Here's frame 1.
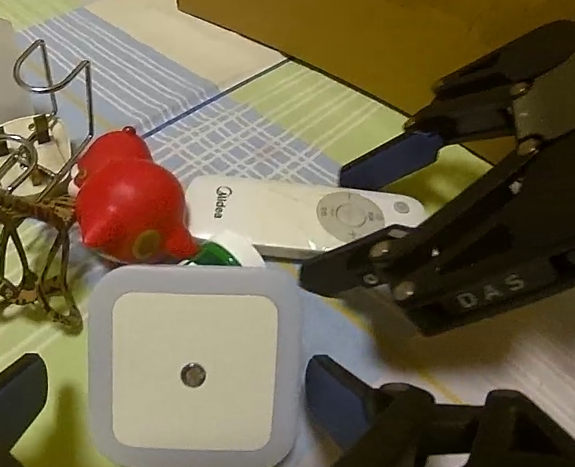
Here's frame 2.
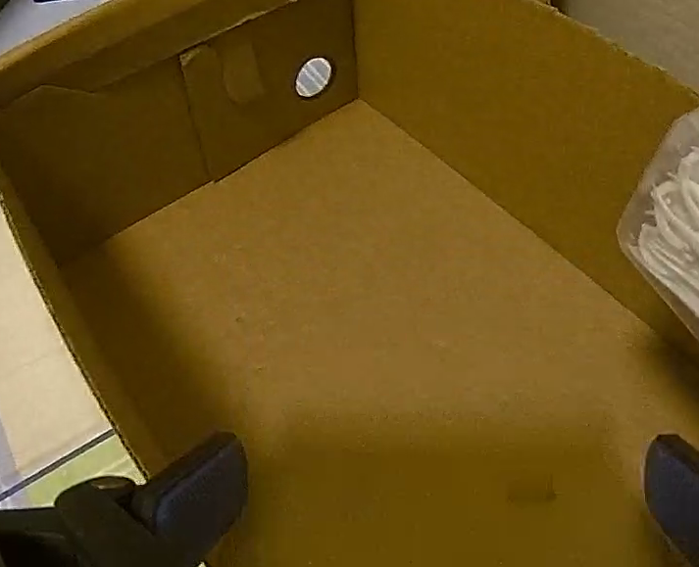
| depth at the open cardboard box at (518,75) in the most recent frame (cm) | 31.2 |
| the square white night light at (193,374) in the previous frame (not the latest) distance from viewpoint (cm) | 14.2 |
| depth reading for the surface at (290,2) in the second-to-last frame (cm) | 31.3 |
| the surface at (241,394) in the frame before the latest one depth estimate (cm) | 14.4 |
